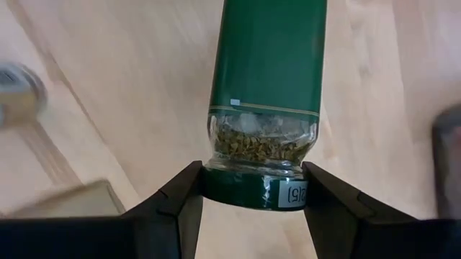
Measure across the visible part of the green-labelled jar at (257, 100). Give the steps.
True size ≈ 4.1 cm
Edge pixels: (211, 95), (319, 108)
Apparent size = √((319 - 211)² + (108 - 95)²) = 109 px
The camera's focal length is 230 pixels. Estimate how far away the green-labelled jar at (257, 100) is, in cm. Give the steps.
Distance from the camera = focal length · true size / apparent size = 230 · 4.1 / 109 = 8.7 cm
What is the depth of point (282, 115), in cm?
8.5
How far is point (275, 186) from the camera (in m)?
0.081
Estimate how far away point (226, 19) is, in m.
0.092
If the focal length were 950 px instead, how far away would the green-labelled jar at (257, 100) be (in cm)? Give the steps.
Distance from the camera = focal length · true size / apparent size = 950 · 4.1 / 109 = 35.7 cm
